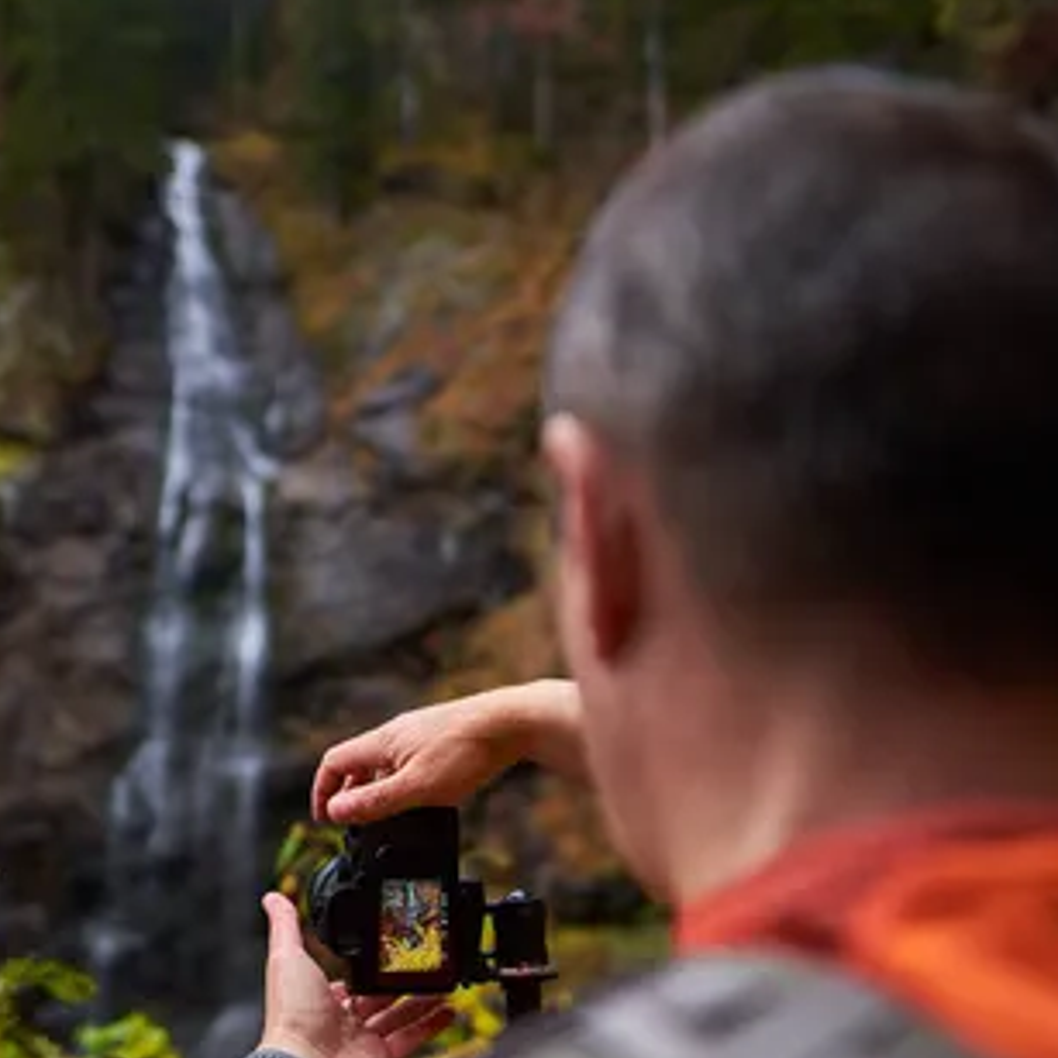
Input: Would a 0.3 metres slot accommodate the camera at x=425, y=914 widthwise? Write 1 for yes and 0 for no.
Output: 1
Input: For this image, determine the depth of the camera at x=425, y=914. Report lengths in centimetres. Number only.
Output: 138.8
